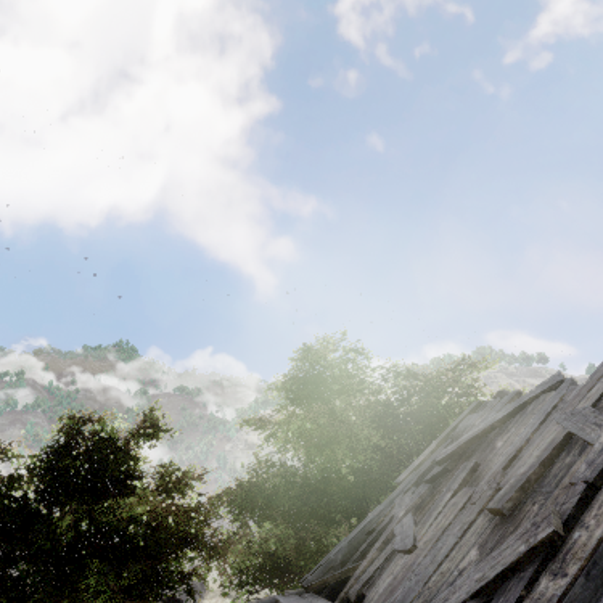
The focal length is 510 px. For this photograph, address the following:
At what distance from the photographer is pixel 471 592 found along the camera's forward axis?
548 centimetres

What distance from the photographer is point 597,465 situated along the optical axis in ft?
18.2

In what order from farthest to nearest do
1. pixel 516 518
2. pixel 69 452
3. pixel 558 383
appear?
pixel 69 452 → pixel 558 383 → pixel 516 518

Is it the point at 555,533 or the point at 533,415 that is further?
the point at 533,415

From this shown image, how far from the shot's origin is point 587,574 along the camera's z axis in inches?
182

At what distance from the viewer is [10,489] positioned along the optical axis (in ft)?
50.0

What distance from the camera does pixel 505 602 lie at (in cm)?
507

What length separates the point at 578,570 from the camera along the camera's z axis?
186 inches

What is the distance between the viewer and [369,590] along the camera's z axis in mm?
8008

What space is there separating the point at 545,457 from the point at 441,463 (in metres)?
3.15

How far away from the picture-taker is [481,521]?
690 cm

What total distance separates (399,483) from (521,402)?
316 centimetres

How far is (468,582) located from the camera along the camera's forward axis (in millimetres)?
5665

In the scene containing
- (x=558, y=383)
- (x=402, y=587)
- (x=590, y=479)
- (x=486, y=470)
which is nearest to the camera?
(x=590, y=479)

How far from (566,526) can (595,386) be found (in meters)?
2.75

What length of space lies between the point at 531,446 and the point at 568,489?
168 centimetres

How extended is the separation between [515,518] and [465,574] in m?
0.90

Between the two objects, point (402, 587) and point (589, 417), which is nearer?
point (589, 417)

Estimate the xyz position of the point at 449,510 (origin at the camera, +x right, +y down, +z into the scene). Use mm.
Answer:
(1964, 2825, 7848)

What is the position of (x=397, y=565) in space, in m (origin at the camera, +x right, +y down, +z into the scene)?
(1.24, 3.56, 7.81)

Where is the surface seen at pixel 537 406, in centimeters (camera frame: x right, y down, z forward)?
(350, 151, 855)

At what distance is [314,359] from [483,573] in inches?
457
